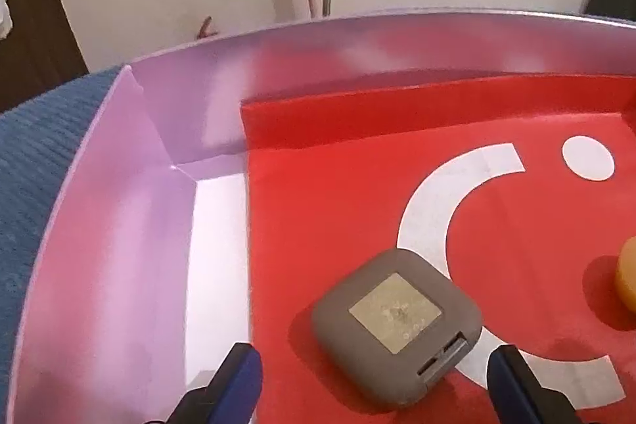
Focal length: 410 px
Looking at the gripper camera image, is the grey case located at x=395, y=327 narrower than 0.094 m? yes
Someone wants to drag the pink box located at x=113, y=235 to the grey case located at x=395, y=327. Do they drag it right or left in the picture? right
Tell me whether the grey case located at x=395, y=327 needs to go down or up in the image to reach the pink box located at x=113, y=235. up
